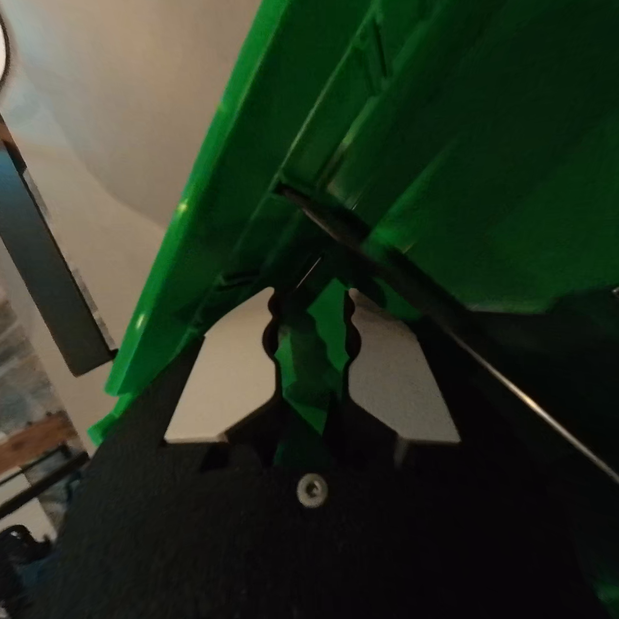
Pixel (71, 333) — depth in millimetres? Just the number.
Answer: 309
In this picture, how far from the camera is pixel (211, 390) in millimetres? Just the number.
Answer: 74
Which is closer to where the photo was taken from, pixel (96, 232) or the green bin at (469, 134)?
Answer: green bin at (469, 134)
Out of pixel (349, 191) and pixel (20, 146), which one is the farther away?
Answer: pixel (20, 146)
camera to pixel (534, 122) distance pls
Use millimetres. Just the number.
Answer: 117
